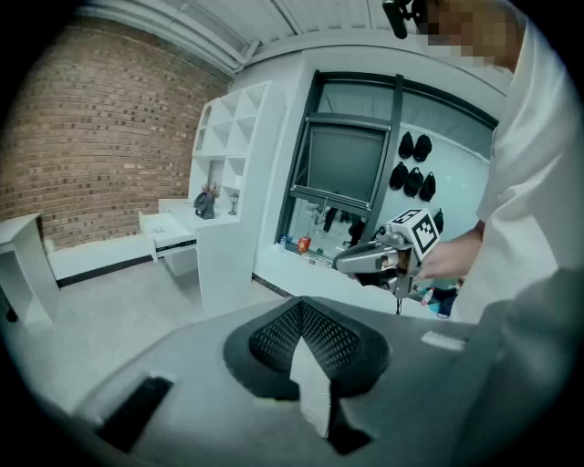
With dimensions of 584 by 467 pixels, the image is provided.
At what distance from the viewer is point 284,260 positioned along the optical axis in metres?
1.440

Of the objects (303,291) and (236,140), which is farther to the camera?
(303,291)

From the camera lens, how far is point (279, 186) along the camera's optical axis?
4.472 ft

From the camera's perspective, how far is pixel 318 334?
0.088m

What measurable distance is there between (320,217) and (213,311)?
143.3 cm

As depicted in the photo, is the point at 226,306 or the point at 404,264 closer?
the point at 404,264

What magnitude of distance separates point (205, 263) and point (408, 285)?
1093 millimetres

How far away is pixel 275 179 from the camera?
1261 millimetres

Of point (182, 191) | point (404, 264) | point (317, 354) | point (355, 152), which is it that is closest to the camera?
point (317, 354)

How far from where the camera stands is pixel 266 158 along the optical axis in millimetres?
1074

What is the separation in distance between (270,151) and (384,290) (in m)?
1.709

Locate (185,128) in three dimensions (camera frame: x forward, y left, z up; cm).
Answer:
(113.7, 128.4, 123.5)

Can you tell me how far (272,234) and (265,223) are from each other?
0.235 meters

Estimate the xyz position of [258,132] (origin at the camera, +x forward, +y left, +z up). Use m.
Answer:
(0.888, 0.269, 0.752)

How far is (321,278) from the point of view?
1.249 meters

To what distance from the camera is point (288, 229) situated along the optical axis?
1688mm

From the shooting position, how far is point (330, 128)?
1209 millimetres

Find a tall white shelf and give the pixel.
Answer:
(228, 137)
